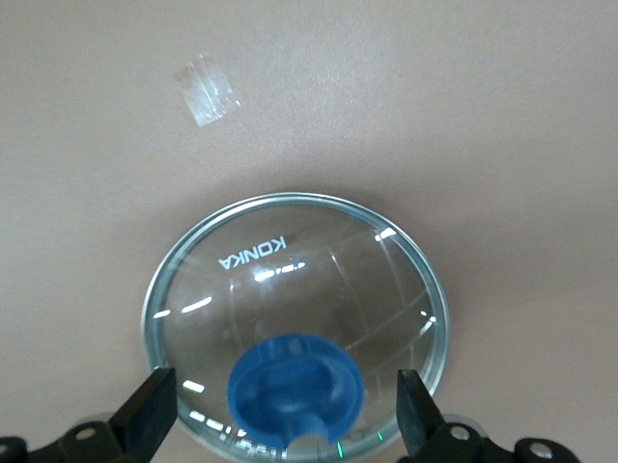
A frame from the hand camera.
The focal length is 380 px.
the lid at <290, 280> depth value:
21 cm
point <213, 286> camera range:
21 cm
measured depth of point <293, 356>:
18 cm
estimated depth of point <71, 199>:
20 cm
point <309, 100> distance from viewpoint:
19 cm
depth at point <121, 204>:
20 cm
